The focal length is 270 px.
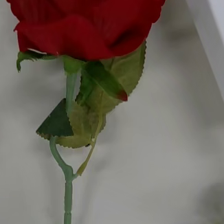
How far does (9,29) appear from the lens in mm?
186

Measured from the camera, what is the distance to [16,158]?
0.208m

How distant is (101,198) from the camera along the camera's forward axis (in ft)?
0.720

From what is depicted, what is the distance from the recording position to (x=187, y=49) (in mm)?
195

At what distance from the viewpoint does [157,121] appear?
206 mm

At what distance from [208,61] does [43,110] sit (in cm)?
12.2

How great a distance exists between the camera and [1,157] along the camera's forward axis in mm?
207

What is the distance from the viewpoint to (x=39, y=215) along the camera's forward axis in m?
0.221

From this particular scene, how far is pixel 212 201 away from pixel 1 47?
204 millimetres

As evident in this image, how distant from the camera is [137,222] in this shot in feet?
0.742

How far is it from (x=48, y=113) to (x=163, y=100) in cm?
8.6

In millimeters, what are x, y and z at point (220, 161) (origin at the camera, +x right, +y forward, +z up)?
(85, 216, -39)

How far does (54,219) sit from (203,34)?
18.3 centimetres

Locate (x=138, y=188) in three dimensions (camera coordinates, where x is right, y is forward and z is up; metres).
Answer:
(0.022, 0.218, -0.063)

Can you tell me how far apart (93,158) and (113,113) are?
4.0 centimetres

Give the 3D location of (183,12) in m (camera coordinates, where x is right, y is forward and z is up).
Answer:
(0.046, 0.189, 0.065)

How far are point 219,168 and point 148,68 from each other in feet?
0.322

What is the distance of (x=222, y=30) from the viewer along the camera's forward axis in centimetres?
15.9
